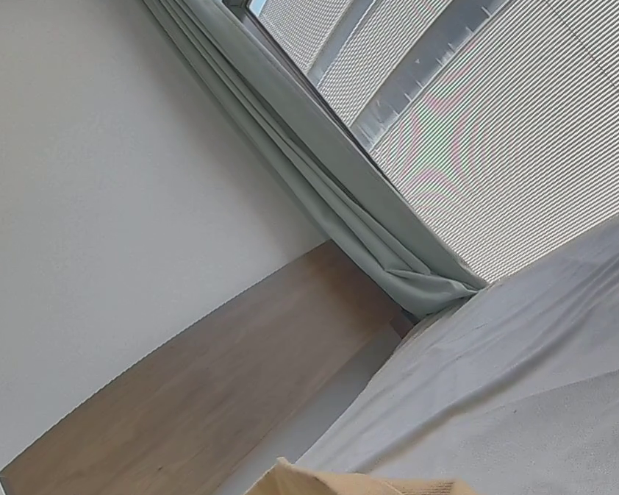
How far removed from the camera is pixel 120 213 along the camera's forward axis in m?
1.277

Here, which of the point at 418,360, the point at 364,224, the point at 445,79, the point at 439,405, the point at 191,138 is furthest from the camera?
the point at 191,138

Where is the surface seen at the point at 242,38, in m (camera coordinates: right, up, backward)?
(-0.290, 0.782, -1.436)

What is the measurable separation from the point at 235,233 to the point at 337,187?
15.28 inches

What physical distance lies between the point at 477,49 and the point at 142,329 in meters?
1.266

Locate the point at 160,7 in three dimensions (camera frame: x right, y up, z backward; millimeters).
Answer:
(-754, 1106, -1712)

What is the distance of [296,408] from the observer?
110.2 centimetres

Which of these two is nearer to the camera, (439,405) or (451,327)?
(439,405)

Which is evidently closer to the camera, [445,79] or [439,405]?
[439,405]

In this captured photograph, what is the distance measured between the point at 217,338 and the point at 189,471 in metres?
0.382

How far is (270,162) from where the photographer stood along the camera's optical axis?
4.859 feet

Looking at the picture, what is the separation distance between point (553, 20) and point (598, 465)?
110.9cm

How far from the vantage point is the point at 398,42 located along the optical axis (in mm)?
1204

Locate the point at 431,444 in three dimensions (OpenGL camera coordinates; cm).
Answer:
(16.0, -27.9, -47.6)

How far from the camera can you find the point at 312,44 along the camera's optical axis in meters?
1.460

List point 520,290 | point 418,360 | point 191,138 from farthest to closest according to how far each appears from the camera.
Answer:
point 191,138, point 418,360, point 520,290

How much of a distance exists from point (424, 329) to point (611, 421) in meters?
1.000

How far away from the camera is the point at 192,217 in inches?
53.96

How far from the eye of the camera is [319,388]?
1.153 m

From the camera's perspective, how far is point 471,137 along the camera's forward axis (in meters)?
1.116

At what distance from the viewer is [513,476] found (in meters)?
0.286

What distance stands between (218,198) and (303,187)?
311mm

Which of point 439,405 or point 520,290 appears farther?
point 520,290
